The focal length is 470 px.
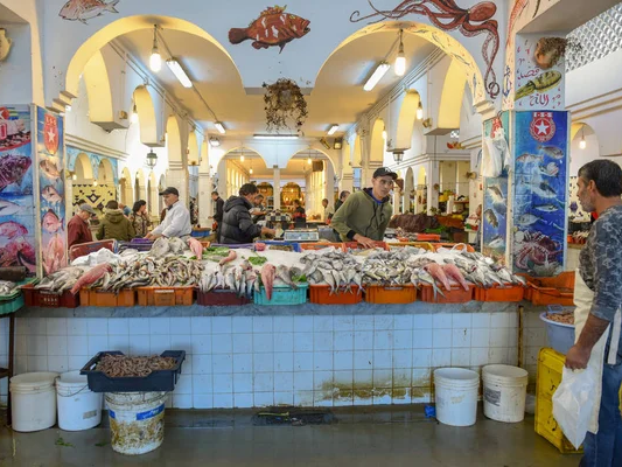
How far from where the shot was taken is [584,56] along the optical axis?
11.1 meters

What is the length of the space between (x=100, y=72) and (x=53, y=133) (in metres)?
4.64

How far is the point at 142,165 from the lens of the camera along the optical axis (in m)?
16.2

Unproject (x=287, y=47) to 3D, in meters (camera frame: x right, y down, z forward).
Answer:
(-0.26, -2.04, 5.12)

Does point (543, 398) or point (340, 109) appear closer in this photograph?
point (543, 398)

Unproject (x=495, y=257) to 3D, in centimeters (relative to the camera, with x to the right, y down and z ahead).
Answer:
(210, 27, 538)

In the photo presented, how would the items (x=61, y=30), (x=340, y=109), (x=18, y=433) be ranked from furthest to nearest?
(x=340, y=109)
(x=61, y=30)
(x=18, y=433)

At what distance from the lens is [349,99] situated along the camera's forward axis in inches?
571

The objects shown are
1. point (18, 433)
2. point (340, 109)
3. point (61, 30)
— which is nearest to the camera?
point (18, 433)

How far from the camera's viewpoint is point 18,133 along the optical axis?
4.59m

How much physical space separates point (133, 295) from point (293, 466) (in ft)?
6.82

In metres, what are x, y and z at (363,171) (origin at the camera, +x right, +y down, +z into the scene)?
(1.88, -2.25, 16.86)

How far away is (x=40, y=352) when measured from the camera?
4481mm

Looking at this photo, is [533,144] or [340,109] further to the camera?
[340,109]

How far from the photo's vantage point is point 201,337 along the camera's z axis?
4.52 m

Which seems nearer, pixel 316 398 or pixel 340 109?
pixel 316 398

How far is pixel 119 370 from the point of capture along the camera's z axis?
3.85m

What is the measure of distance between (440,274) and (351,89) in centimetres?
965

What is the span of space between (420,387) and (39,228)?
421cm

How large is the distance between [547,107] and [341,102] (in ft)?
33.6

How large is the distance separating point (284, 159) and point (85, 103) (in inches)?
485

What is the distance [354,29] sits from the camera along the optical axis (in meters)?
5.10

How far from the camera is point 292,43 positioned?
5109mm
